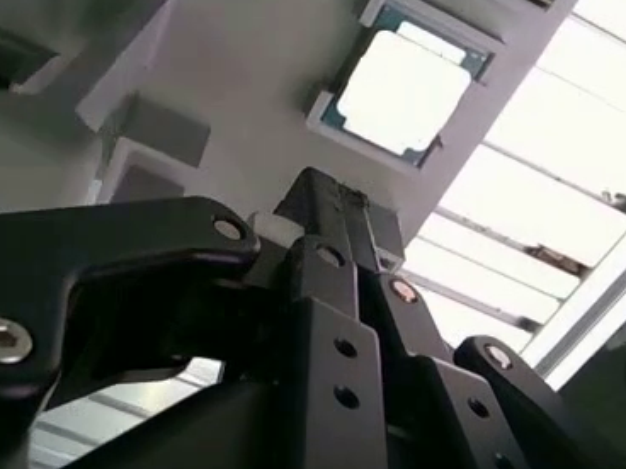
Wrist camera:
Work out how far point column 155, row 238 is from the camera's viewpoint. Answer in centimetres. 9.9
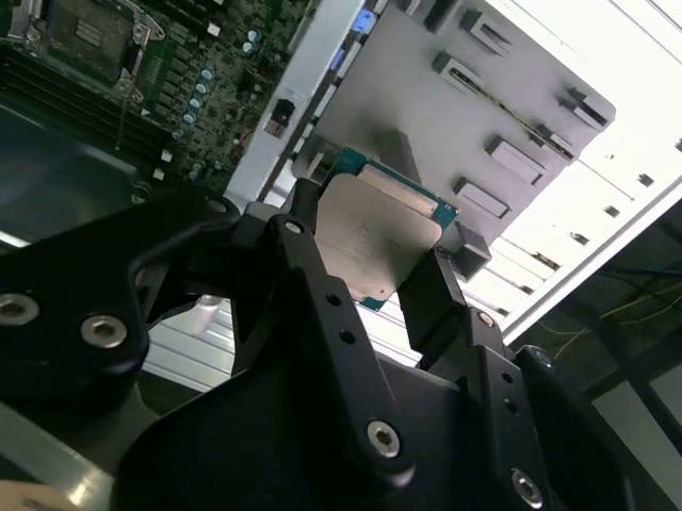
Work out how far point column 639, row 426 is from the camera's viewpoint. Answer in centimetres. 158.7
